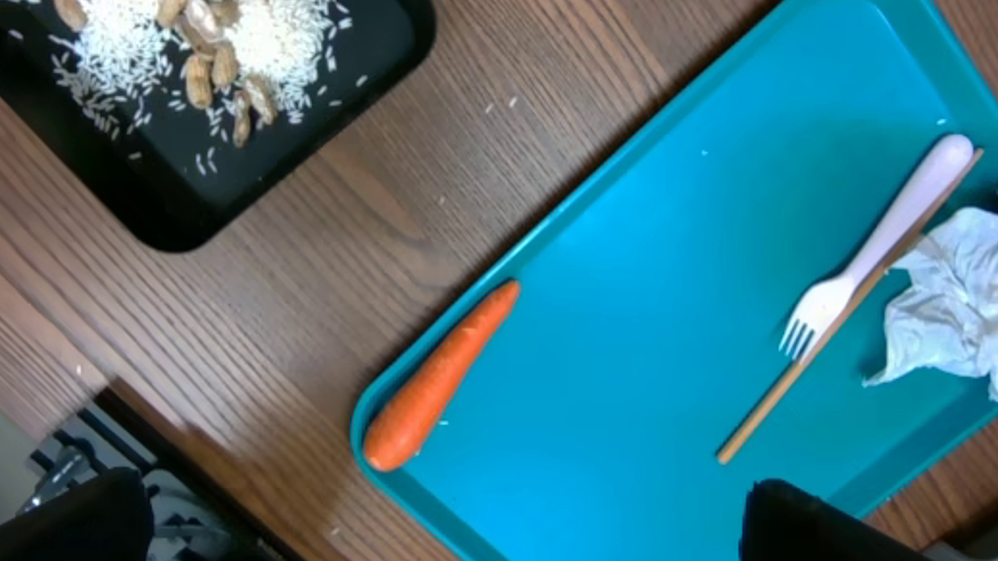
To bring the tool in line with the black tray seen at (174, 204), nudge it left.
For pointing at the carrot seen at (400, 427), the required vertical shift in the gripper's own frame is down.
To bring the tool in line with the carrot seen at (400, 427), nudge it left.
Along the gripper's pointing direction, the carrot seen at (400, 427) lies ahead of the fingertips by 22 cm.
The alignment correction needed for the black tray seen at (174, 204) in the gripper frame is 15 cm left and 4 cm down.
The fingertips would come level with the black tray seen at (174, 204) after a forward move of 26 cm.
